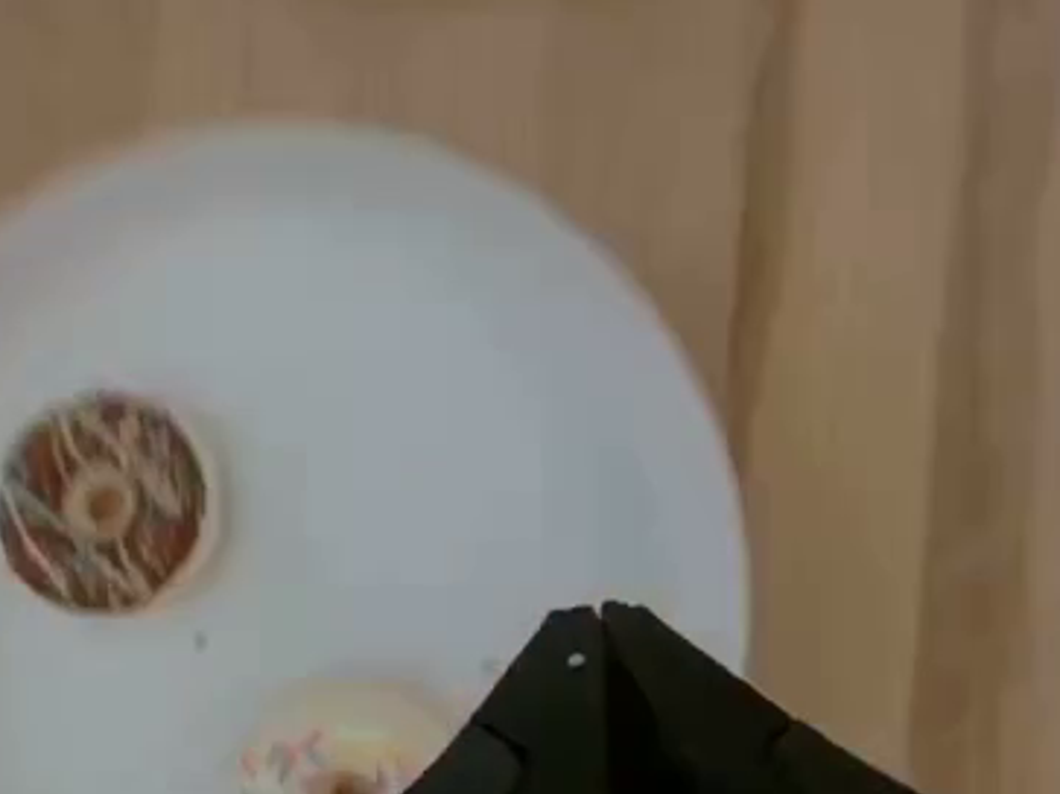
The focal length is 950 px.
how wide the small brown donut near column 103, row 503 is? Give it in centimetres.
4.5cm
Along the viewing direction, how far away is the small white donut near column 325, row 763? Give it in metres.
0.207m
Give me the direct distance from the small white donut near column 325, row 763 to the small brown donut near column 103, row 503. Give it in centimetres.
7.4cm
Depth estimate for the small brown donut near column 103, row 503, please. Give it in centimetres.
20.0cm
